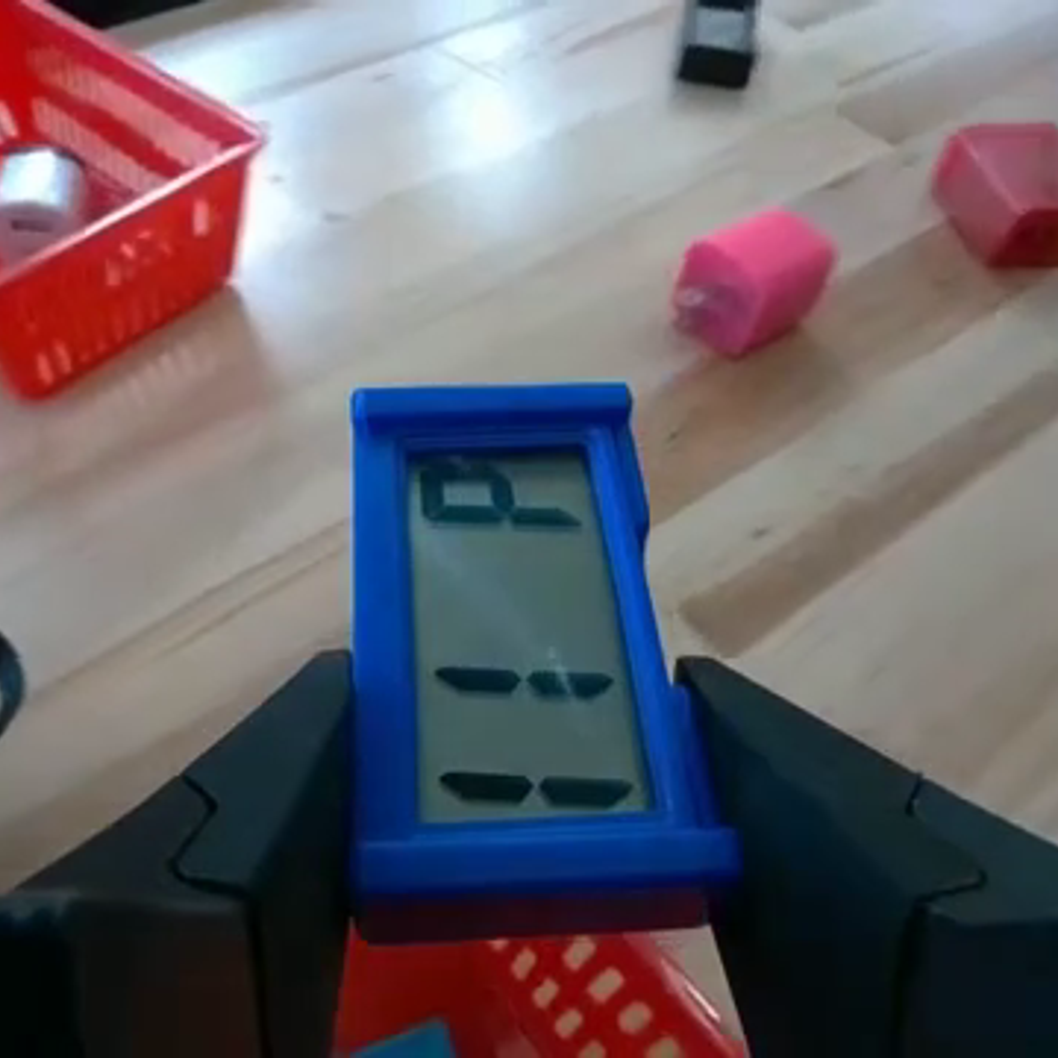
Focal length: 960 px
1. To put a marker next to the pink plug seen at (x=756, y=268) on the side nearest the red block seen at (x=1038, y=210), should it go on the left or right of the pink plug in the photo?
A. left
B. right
B
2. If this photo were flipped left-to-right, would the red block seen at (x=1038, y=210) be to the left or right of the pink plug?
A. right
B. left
B
